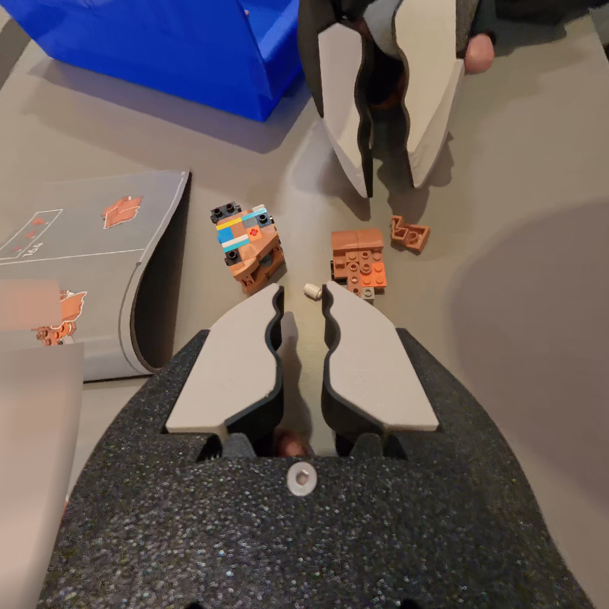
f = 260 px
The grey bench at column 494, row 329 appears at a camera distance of 0.155 m.
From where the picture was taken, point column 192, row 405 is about 0.068 m away.
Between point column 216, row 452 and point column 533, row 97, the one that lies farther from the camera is point column 533, row 97.
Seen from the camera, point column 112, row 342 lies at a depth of 0.132 m.
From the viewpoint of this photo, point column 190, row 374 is 0.077 m away.
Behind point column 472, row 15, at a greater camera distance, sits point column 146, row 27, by 0.071 m.
